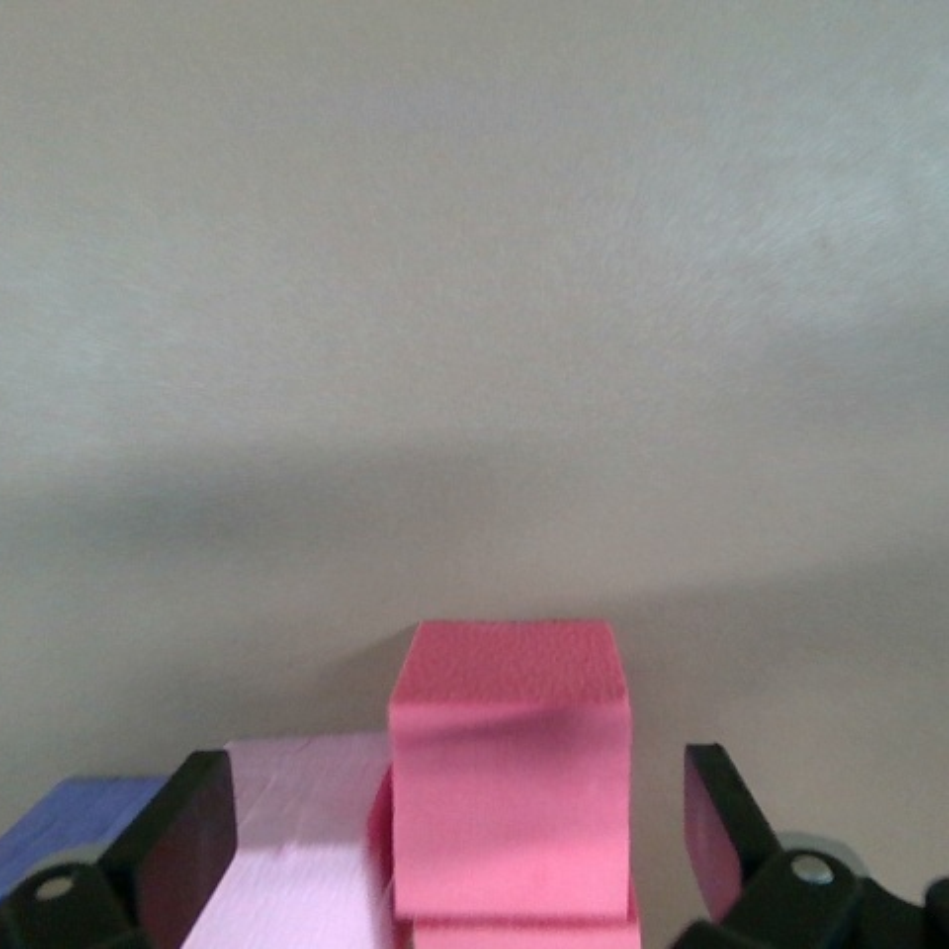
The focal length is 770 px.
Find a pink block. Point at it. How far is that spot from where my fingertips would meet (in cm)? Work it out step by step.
Where the fingertips would meet: pixel (462, 756), depth: about 16.4 cm
Pink block: pixel (511, 712), depth: about 18.0 cm
Forward = object depth - fingertip depth = 18.0 - 16.4 = 1.6 cm
Right of the fingertips: about 1.0 cm
Down from the fingertips: about -0.4 cm
Distance = sqrt(forward^2 + right^2 + down^2) = sqrt(1.6^2 + 1.0^2 + (-0.4)^2) = 1.9 cm
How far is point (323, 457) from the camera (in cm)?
23.5
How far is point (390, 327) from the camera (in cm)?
22.8
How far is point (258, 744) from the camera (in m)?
0.249
